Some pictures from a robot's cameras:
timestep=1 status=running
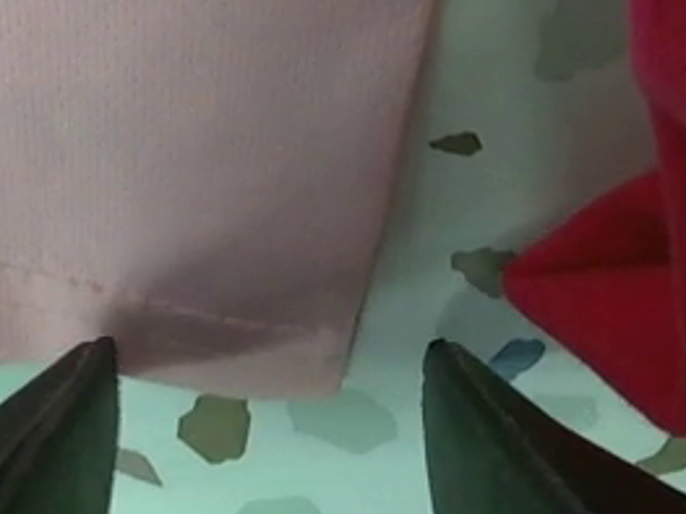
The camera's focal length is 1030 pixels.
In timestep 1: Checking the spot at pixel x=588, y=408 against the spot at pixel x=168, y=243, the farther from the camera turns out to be the spot at pixel x=588, y=408.
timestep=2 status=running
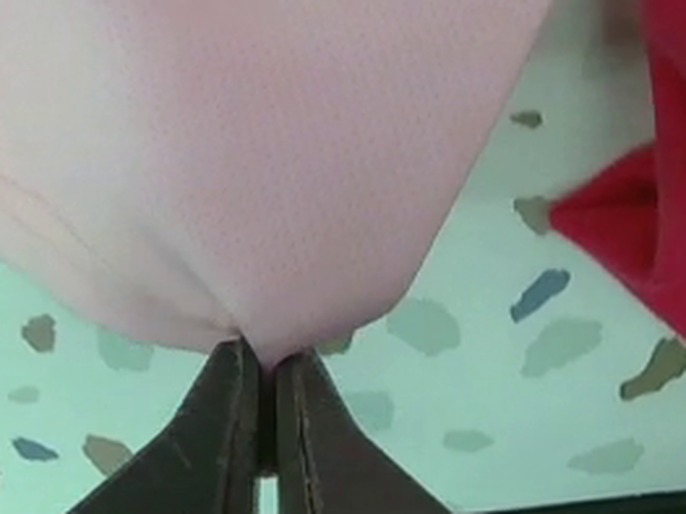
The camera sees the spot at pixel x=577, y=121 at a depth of 21.0 centimetres.
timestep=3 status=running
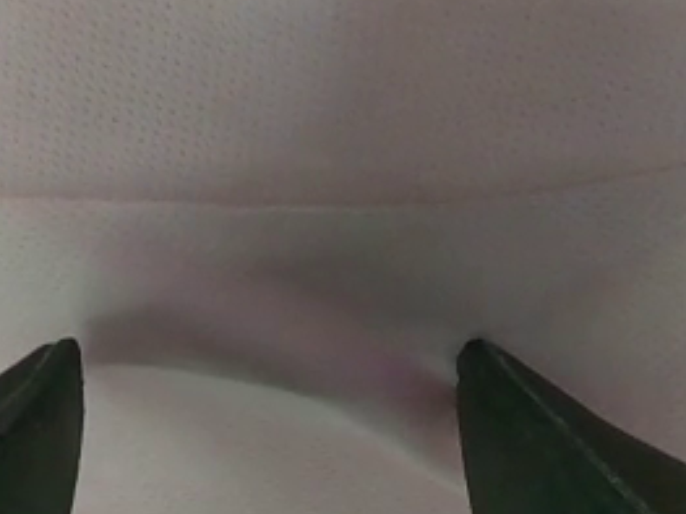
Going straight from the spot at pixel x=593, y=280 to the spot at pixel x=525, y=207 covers 1.5 centimetres.
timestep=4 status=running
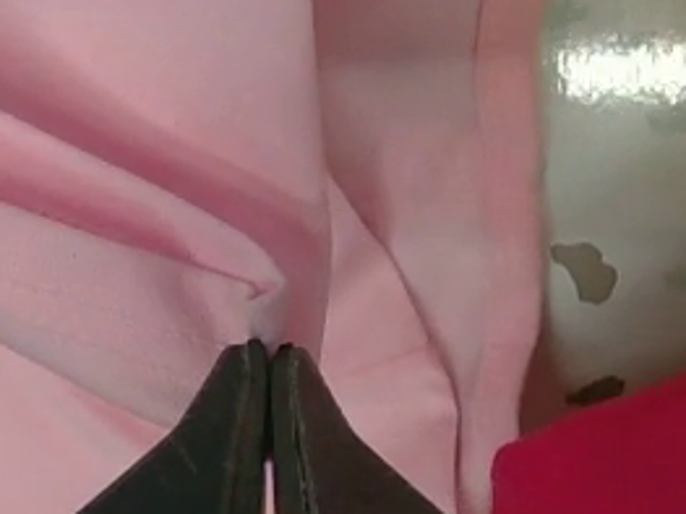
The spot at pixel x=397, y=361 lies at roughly 27.7 centimetres from the camera.
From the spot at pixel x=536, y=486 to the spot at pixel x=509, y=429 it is 5.6 centimetres.
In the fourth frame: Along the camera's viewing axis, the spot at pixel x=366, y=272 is 26.7 centimetres out.
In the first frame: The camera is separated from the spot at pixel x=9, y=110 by 12.8 centimetres.
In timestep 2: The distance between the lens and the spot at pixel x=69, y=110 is 19.1 centimetres.
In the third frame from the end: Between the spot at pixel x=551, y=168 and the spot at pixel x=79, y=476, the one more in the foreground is the spot at pixel x=551, y=168.
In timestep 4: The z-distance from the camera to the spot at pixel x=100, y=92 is 21.5 centimetres.
